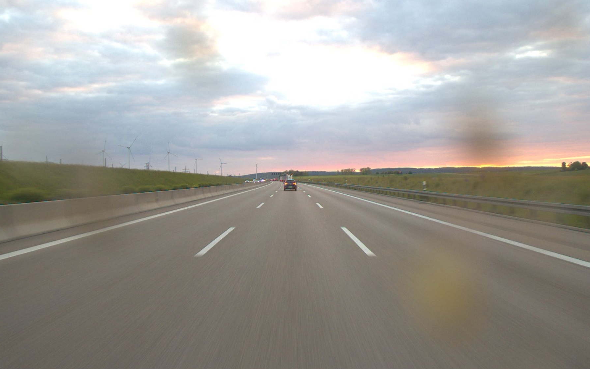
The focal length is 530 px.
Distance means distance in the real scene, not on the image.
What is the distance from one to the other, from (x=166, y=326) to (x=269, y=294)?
1778 mm

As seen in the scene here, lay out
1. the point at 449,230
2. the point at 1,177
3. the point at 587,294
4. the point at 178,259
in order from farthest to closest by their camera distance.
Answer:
the point at 1,177 > the point at 449,230 > the point at 178,259 > the point at 587,294

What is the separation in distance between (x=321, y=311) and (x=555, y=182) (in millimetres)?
22182

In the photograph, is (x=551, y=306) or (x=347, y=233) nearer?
(x=551, y=306)

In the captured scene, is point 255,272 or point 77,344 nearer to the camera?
point 77,344

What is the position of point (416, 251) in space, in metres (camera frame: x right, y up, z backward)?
(2.56, -1.34, -11.12)

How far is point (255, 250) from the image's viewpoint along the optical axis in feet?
37.4

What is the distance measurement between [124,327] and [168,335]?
1.92 feet

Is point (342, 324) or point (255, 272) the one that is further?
point (255, 272)

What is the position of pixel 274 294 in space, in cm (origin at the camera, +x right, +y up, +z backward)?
(-27, -137, -699)

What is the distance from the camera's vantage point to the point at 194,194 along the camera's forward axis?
37.0 meters

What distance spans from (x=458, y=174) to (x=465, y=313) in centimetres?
3838

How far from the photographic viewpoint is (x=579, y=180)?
2308 centimetres

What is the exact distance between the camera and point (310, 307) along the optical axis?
20.5 ft

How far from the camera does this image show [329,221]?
61.1ft

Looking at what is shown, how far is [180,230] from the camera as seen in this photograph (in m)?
15.6

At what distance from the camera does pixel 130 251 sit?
11.0 m

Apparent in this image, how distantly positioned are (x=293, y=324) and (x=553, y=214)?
1639cm

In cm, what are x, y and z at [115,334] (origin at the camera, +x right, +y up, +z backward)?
(-176, -140, -525)

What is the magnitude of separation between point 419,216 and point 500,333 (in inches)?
650

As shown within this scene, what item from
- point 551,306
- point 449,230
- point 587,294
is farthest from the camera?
point 449,230

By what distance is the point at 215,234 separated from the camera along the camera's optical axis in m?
14.4

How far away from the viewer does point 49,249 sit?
11.4m
